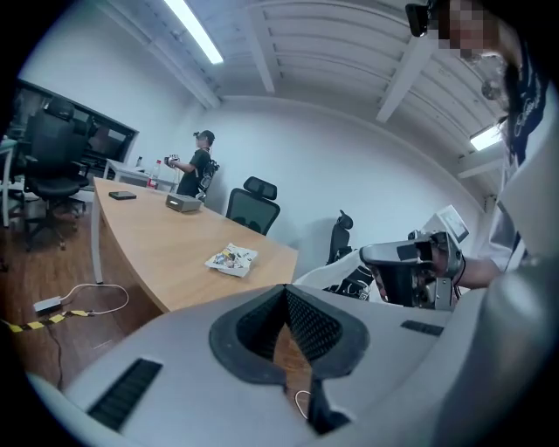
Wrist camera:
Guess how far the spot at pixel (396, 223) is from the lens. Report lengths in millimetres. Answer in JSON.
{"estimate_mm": 1486}
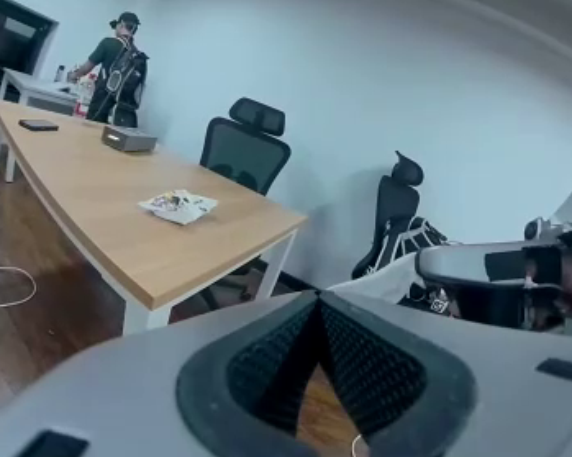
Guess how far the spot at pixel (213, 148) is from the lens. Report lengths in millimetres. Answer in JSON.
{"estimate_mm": 1412}
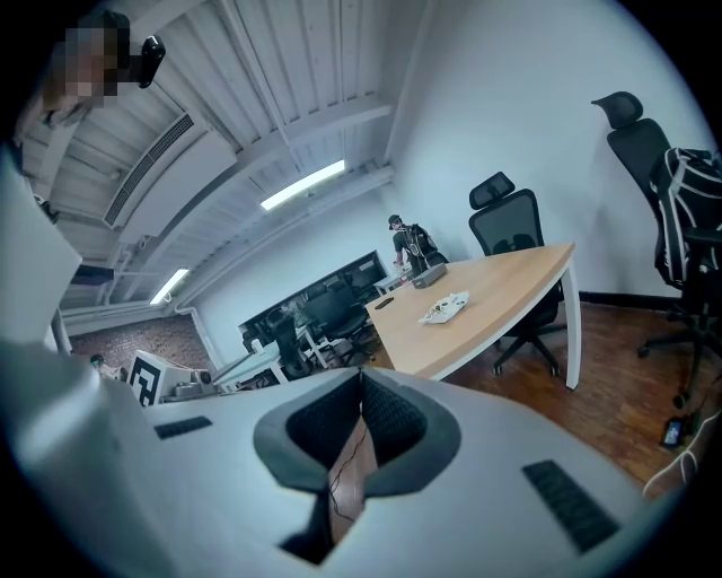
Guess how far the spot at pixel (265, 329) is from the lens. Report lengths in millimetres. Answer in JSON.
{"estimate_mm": 3384}
